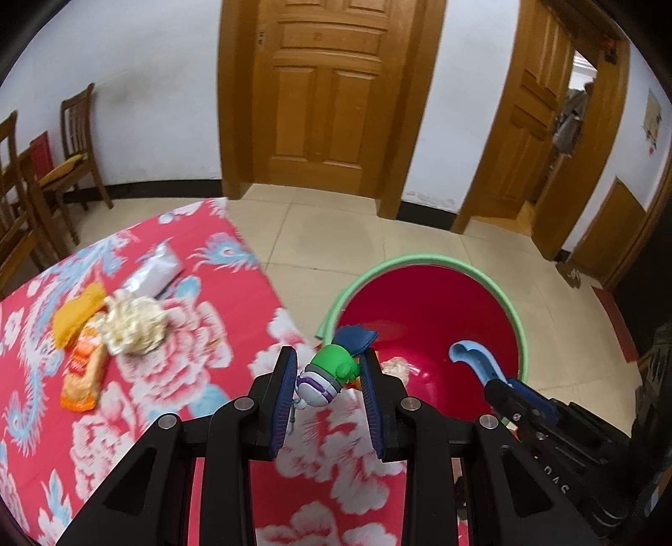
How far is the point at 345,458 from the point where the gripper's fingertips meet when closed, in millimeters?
89

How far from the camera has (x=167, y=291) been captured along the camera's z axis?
0.754ft

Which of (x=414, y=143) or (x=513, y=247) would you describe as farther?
(x=513, y=247)

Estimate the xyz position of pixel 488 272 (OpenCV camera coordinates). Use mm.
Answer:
(845, -81, 1204)

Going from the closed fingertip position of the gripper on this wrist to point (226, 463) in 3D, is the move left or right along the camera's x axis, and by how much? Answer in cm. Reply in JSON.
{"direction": "left", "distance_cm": 2.7}

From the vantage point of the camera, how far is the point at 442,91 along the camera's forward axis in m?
0.834

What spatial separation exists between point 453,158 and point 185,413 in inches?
54.63

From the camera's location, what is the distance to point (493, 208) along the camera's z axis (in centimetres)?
157.1

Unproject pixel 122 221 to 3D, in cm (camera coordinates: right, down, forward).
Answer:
(-126.7, -40.0, 116.9)

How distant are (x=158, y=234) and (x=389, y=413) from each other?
0.348 meters

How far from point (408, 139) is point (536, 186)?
1.629m

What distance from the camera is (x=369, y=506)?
129 millimetres

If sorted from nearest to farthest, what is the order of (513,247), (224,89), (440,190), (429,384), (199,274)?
1. (199,274)
2. (429,384)
3. (224,89)
4. (440,190)
5. (513,247)

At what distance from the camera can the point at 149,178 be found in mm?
1246

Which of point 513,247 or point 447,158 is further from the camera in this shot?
point 513,247

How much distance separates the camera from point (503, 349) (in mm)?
274

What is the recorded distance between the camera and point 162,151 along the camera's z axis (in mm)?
1127

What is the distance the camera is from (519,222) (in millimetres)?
1710

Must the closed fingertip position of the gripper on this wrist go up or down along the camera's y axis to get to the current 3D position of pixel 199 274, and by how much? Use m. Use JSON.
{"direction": "up", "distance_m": 0.049}

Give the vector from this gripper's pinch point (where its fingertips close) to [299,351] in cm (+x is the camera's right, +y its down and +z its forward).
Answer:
(-2.5, 1.8, 7.7)

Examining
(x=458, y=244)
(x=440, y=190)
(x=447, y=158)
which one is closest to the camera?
(x=447, y=158)

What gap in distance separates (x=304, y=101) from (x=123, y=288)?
136.2 cm

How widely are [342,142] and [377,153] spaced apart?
8.32 inches

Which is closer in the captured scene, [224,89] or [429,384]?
[429,384]

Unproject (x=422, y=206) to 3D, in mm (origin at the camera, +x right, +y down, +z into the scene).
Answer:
(500, -443, 1306)

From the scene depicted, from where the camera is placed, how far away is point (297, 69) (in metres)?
0.977

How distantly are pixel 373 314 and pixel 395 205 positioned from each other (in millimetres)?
1095
